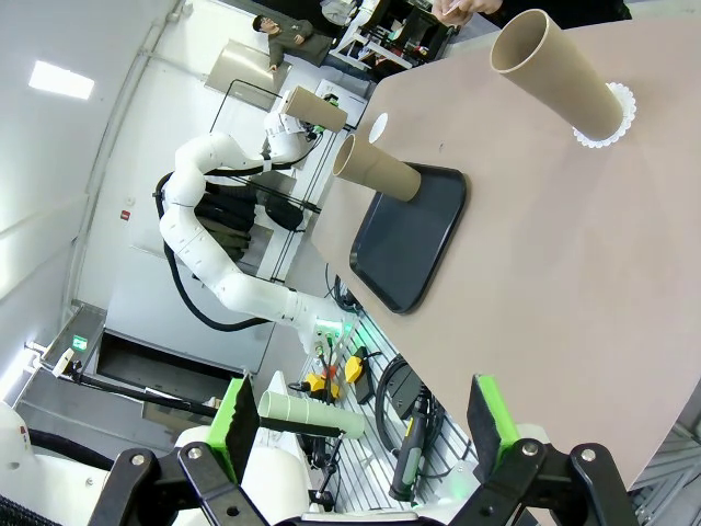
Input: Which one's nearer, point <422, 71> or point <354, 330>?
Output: Point <422, 71> is nearer.
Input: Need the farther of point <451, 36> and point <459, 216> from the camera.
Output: The more distant is point <451, 36>.
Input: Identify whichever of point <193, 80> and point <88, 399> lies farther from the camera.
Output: That's point <193, 80>.
